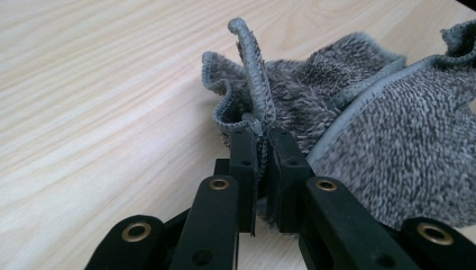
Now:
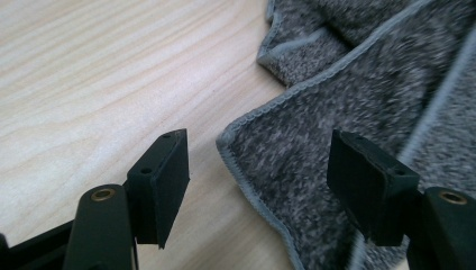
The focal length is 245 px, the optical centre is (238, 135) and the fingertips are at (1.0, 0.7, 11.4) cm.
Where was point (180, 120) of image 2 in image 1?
[131, 198]
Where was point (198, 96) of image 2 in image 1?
[152, 168]
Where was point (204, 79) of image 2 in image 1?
[160, 148]
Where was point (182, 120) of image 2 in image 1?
[133, 198]
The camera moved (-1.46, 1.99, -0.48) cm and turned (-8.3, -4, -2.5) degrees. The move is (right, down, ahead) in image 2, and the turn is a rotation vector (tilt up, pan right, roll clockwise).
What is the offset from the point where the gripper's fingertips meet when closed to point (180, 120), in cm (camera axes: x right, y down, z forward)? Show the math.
In image 1: (131, 198)
Lens distortion: small
Without the rotation = (131, 198) rotated by (8.3, 4, 2.5) degrees = (151, 156)
Parallax in y = 156 - 120 = 36 px
Pixels from centre = 156 - 135 = 21 px
Depth = (focal length * move down - pixels from centre * move ahead) / parallax = (245 * 1.99 - 21 * (-0.48)) / 36 = (487.55 - (-10.08)) / 36 = 497.63 / 36 = 13.8 cm
Right of the camera = (x - centre x) * depth / focal length = (180 - 238) * 13.8 / 245 = -3.3 cm
Down from the camera = (y - centre y) * depth / focal length = (120 - 135) * 13.8 / 245 = -0.8 cm
From the fingertips = (right, down, depth) - fingertips = (-3.3, -0.8, 13.8) - (1.0, 0.7, 11.4) = (-4.3, -1.5, 2.4) cm
Would closing now pinch that exact spot? no
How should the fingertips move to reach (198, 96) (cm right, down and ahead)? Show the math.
In image 1: (152, 168)
Lens distortion: small
Without the rotation = (152, 168) rotated by (8.3, 4, 2.5) degrees = (171, 129)
Parallax in y = 129 - 96 = 33 px
Pixels from centre = 129 - 135 = -6 px
Depth = (focal length * move down - pixels from centre * move ahead) / parallax = (245 * 1.99 - (-6) * (-0.48)) / 33 = (487.55 - 2.88) / 33 = 484.67 / 33 = 14.7 cm
Right of the camera = (x - centre x) * depth / focal length = (198 - 238) * 14.7 / 245 = -2.4 cm
Down from the camera = (y - centre y) * depth / focal length = (96 - 135) * 14.7 / 245 = -2.3 cm
From the fingertips = (right, down, depth) - fingertips = (-2.4, -2.3, 14.7) - (1.0, 0.7, 11.4) = (-3.4, -3.0, 3.3) cm
Would closing now pinch that exact spot? no
